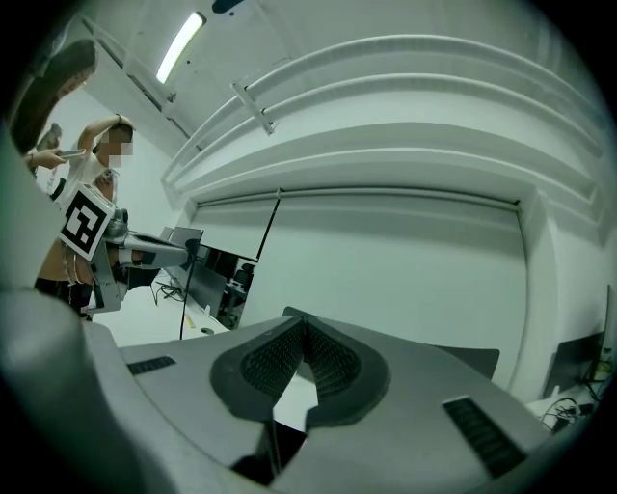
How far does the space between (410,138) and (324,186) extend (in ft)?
2.076

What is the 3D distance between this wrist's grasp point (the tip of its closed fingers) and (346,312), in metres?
0.674

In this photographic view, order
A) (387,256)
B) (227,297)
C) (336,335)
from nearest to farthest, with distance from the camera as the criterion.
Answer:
1. (336,335)
2. (387,256)
3. (227,297)

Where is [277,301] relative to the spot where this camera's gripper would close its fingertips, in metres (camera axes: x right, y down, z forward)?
(-0.186, 0.289, 0.759)

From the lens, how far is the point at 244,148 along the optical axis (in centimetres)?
124.3

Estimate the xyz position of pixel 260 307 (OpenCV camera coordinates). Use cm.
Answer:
(-31.2, 40.2, 89.9)

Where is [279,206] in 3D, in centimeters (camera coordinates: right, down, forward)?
(-23.7, -32.0, 115.5)

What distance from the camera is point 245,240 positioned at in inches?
46.91

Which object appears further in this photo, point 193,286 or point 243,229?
point 243,229

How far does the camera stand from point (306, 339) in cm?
10.0

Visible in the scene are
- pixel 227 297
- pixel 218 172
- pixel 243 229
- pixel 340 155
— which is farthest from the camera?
pixel 227 297

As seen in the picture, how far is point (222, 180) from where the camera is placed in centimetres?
141.2

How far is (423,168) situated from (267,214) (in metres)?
1.124

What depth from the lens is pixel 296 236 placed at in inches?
38.41

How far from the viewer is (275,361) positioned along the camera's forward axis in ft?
0.240

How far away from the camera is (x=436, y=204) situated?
665mm

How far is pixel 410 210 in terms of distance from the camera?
2.362 feet

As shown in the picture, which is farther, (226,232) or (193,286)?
(226,232)

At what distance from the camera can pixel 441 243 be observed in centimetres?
59.7

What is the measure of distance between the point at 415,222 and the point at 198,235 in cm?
121.4

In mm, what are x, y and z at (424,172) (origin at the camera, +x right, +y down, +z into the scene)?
(624, -397, 614)

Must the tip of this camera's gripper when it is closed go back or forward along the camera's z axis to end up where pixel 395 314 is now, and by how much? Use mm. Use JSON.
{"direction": "forward", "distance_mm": 483}

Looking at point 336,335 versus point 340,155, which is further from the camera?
point 340,155

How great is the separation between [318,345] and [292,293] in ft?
2.591

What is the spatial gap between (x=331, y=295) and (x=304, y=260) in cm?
27.0

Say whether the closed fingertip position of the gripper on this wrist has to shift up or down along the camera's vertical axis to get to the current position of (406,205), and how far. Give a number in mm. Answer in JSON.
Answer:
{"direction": "up", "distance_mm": 286}

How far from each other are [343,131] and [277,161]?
59.9 centimetres
